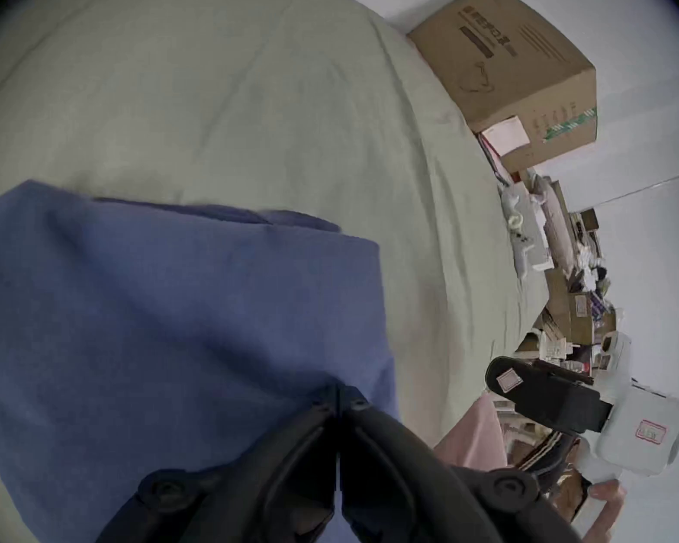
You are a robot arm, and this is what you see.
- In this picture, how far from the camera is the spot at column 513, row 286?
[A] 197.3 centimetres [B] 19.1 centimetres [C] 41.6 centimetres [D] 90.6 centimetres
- C
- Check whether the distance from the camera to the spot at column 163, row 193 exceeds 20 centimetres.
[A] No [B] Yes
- A
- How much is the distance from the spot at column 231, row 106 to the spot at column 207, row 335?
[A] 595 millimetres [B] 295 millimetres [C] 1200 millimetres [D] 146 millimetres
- D
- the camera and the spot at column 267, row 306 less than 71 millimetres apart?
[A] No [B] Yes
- A
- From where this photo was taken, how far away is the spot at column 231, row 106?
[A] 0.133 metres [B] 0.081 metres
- A
